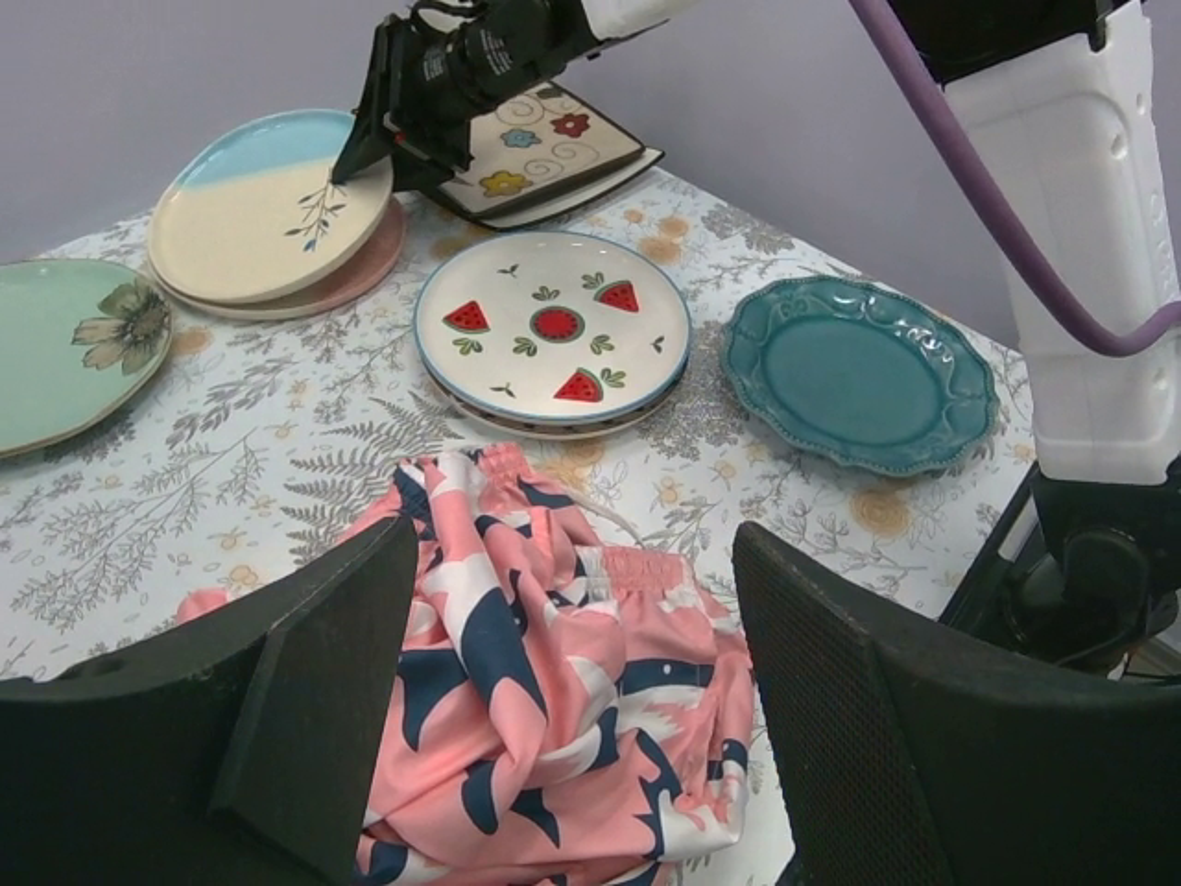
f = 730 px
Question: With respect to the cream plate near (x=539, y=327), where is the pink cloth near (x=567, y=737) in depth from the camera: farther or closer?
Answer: Closer.

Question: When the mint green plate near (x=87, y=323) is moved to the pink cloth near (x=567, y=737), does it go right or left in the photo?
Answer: Right.

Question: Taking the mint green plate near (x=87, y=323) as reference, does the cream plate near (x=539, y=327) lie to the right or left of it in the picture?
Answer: Right.

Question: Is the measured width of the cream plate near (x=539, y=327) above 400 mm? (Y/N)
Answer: N.

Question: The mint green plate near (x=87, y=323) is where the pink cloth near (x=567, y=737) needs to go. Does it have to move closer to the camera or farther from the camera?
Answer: Farther.

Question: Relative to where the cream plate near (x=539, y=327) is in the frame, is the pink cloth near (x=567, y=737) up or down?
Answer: Down.

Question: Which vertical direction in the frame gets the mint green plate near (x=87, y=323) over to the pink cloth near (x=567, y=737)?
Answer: Down.

